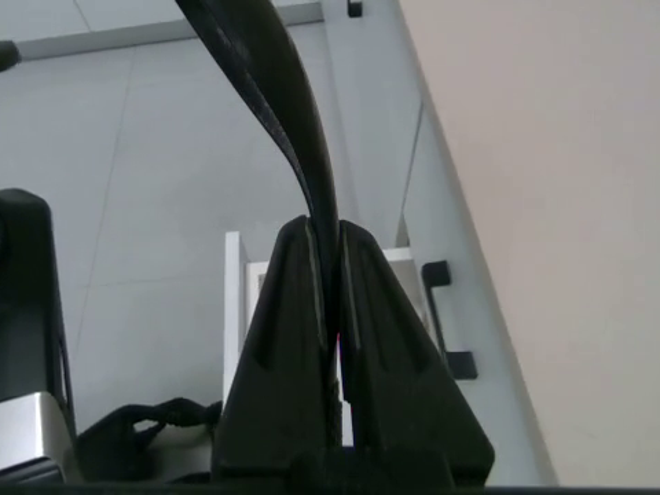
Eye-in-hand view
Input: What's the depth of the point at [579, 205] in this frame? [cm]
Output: 28.6 cm.
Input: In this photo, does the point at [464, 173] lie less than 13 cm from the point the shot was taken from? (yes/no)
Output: no
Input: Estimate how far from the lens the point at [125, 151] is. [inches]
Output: 54.1 in or so.
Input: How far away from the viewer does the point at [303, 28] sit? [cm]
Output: The depth is 151.6 cm.
